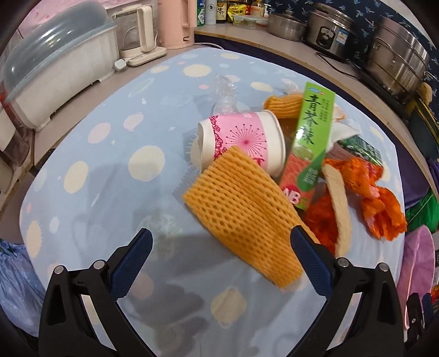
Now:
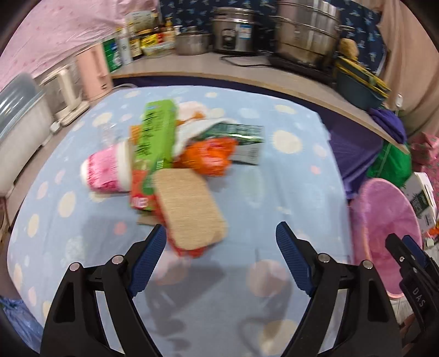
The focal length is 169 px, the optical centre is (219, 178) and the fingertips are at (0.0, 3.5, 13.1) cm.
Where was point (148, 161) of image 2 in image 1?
[310, 151]
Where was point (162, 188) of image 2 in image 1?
[334, 191]
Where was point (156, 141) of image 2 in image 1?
[321, 132]
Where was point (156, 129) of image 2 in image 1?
[320, 118]
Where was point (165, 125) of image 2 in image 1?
[330, 119]
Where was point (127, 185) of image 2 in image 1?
[274, 169]
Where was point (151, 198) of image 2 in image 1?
[305, 196]
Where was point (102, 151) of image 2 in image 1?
[233, 115]
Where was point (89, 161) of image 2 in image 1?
[212, 122]
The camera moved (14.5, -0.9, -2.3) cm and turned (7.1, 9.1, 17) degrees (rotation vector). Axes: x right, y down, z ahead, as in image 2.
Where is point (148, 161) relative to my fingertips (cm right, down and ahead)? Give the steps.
Match in image 1: (310, 151)
Lens distortion: too large to triangulate
Depth ≈ 19.2 cm
Right of the camera ≈ -8.6 cm
Down from the camera ≈ -2.0 cm
Offset = (right, down, depth) - fingertips = (-8.6, -2.0, 19.2) - (0.0, 3.5, 13.1) = (-8.6, -5.5, 6.1) cm
Is that point where the fingertips would close? no
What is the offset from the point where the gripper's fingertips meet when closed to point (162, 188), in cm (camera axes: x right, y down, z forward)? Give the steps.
Match in image 1: (334, 191)
Lens distortion: too large to triangulate
Depth ≈ 16.7 cm
Right of the camera ≈ -5.9 cm
Down from the camera ≈ 1.0 cm
Offset = (right, down, depth) - fingertips = (-5.9, 1.0, 16.7) - (0.0, 3.5, 13.1) = (-5.9, -2.5, 3.6) cm
Is that point where the fingertips would close? no
